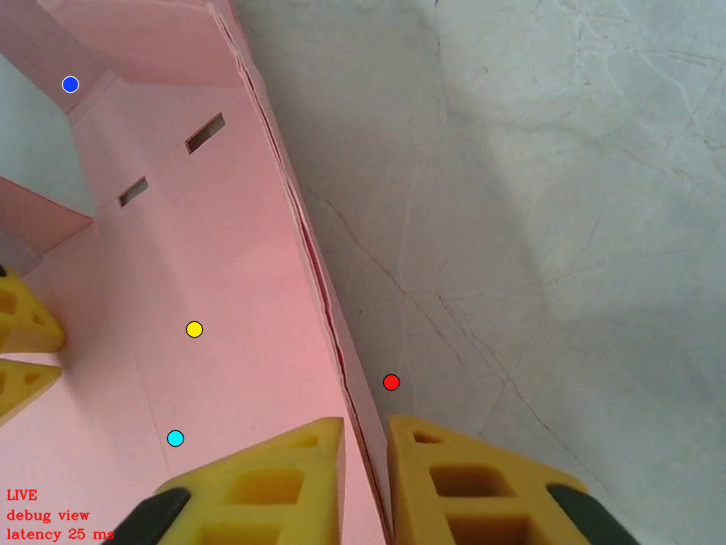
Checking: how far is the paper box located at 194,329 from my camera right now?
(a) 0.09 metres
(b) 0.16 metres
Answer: (b) 0.16 metres
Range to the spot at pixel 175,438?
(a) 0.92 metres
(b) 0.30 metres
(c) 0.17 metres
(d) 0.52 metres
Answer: (c) 0.17 metres
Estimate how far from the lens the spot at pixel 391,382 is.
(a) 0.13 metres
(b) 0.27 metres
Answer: (a) 0.13 metres
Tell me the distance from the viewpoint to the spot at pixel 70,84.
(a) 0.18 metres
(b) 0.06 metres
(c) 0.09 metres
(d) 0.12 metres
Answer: (a) 0.18 metres
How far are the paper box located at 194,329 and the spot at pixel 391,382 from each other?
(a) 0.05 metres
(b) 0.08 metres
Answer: (b) 0.08 metres
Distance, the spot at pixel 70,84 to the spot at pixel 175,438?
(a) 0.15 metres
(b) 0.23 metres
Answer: (a) 0.15 metres
